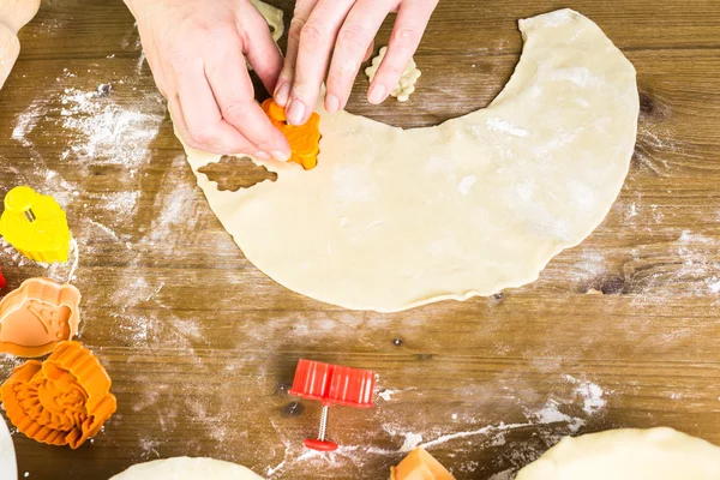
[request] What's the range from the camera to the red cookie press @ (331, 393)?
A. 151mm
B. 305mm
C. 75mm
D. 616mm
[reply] D
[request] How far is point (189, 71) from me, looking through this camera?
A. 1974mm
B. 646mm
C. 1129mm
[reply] B
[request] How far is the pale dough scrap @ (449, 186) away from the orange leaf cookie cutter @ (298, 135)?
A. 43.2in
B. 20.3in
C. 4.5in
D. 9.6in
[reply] C
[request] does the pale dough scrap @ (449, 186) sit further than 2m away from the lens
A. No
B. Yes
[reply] A
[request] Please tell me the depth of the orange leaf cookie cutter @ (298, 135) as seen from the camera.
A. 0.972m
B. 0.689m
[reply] B
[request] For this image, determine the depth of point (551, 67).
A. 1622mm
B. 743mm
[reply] B
